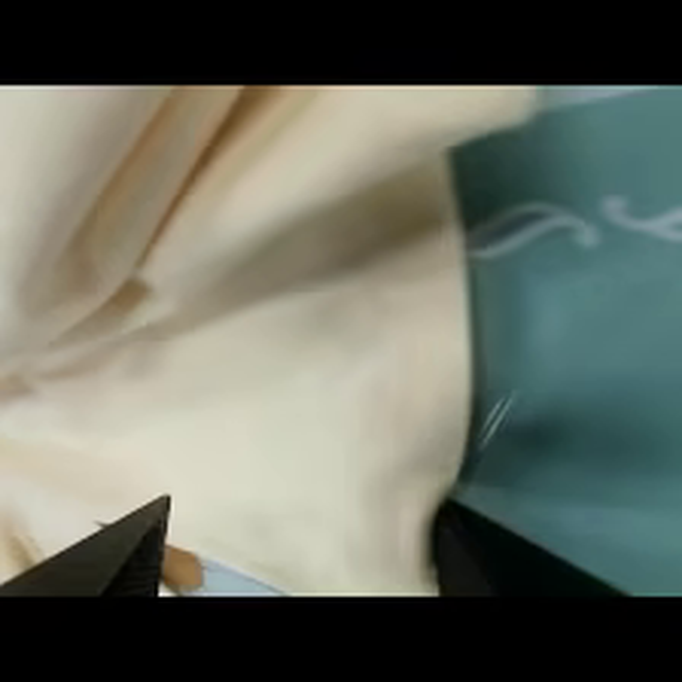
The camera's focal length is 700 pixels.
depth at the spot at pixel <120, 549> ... 6.1 inches
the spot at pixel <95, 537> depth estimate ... 6.3 inches
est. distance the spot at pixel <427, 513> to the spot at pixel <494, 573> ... 1.5 inches
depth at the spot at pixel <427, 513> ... 7.3 inches
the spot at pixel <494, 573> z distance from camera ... 5.9 inches
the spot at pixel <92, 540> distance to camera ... 6.3 inches
